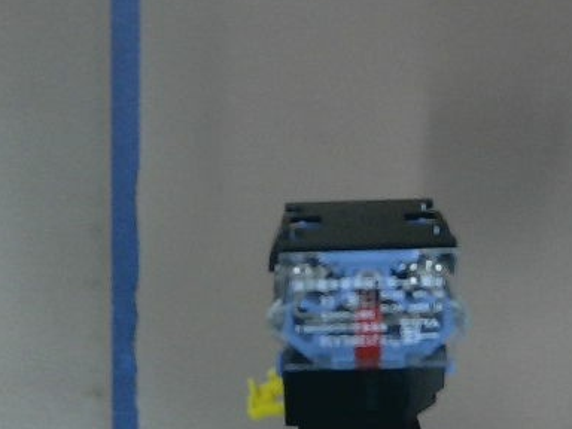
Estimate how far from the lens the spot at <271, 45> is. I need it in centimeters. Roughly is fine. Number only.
24

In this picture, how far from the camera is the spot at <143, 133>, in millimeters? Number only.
242

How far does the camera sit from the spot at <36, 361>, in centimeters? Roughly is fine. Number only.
26

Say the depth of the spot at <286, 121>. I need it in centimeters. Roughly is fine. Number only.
24

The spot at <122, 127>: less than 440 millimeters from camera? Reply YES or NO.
YES.

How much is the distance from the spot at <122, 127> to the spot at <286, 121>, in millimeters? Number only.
57

